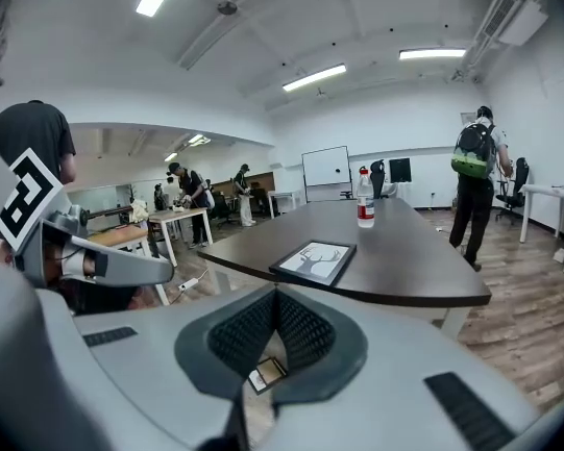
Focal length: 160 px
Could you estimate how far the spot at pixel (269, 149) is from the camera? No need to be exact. Around 434cm
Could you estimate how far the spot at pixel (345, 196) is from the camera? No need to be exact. Around 343cm
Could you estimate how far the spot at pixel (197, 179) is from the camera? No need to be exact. Around 270cm
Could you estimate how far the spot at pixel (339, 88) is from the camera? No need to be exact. Around 280cm
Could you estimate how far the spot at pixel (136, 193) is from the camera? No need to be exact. Around 405cm
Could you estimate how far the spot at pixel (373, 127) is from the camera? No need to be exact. Around 292cm
